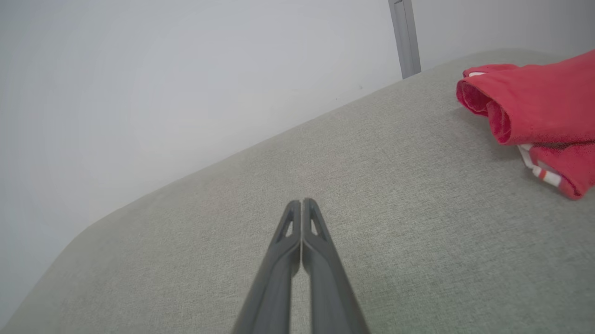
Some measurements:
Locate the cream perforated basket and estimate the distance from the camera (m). This photo doesn't show any cream perforated basket.
Less than 0.1 m from the camera: is that where the garment is? Yes or no? No.
Need depth of pixel (474, 272) from the camera. In m, please. Pixel (474, 272) sits about 0.146 m away.
